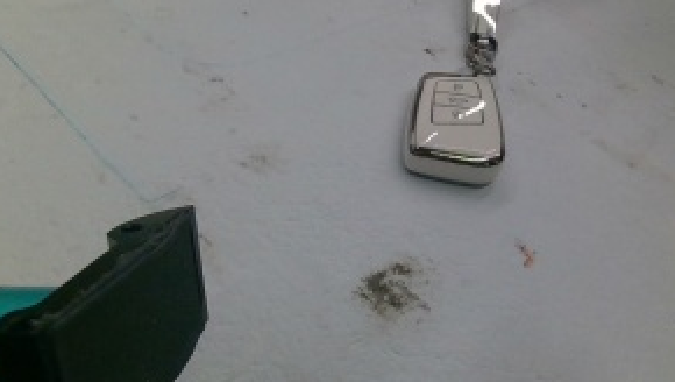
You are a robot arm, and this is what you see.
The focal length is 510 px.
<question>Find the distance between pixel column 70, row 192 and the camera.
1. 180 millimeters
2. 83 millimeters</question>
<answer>1</answer>
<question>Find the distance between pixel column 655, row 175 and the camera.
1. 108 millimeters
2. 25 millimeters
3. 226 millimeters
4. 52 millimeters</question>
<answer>3</answer>
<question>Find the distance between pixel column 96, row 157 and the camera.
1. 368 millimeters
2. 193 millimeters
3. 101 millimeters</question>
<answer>2</answer>
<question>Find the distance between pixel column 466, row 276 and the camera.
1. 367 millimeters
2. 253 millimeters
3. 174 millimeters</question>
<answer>3</answer>
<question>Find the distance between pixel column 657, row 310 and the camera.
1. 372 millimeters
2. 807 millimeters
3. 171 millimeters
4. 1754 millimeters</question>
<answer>3</answer>
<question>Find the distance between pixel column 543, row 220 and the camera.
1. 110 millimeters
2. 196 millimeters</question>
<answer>2</answer>
